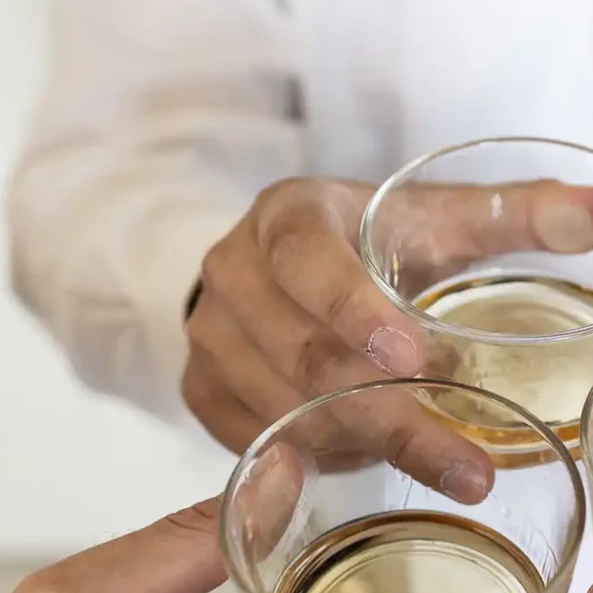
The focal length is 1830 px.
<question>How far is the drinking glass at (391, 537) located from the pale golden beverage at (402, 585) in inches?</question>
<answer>0.6 inches</answer>
